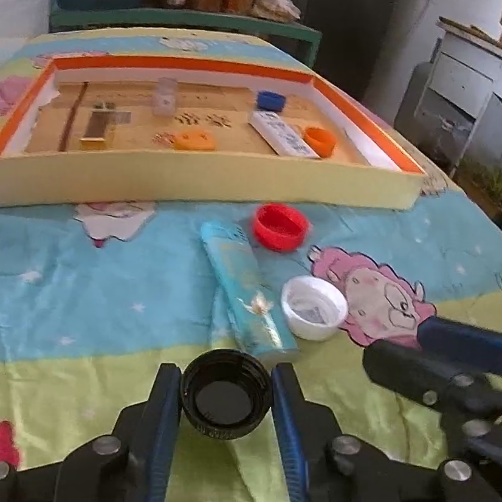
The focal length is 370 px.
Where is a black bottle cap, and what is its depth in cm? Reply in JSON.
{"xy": [226, 400], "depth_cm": 12.1}
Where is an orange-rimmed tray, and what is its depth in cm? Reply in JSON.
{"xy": [196, 185], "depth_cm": 21.1}
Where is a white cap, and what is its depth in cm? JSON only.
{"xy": [315, 307], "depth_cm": 16.9}
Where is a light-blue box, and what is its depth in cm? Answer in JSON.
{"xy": [248, 297], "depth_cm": 16.2}
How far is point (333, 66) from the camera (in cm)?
192.0
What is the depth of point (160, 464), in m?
0.08
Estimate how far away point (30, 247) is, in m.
0.17
